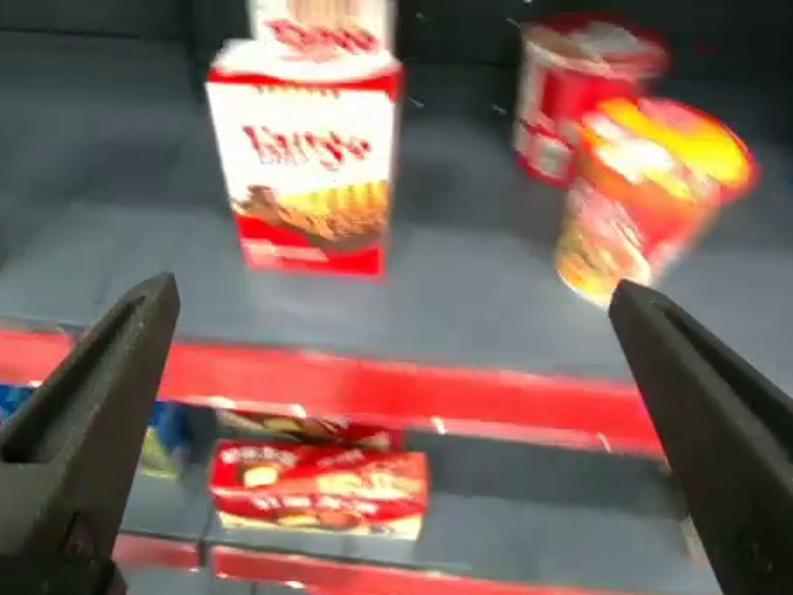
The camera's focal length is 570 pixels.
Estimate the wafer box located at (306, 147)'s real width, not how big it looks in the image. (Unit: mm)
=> roughly 102 mm
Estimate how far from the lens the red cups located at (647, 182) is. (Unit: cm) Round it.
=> Depth: 30 cm.
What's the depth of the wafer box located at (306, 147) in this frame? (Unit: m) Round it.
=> It's 0.33 m away.
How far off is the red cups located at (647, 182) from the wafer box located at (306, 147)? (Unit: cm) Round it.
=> The distance is about 19 cm.
